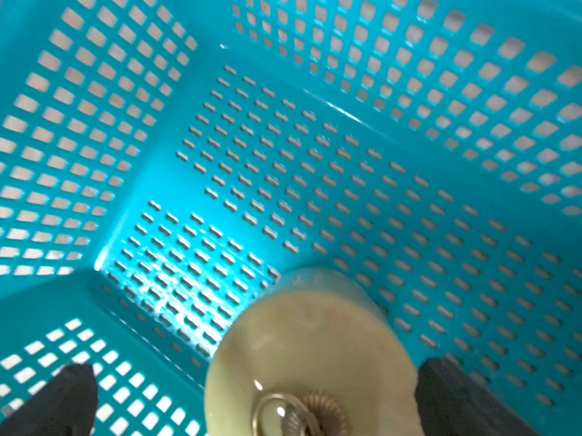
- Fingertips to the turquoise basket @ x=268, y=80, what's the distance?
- I'd put it at 18.2 cm.
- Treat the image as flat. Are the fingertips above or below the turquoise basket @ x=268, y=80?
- The fingertips appear below the turquoise basket @ x=268, y=80 in the image.
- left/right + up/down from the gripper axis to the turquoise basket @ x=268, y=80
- Move 0.9 cm to the right and 4.6 cm up.
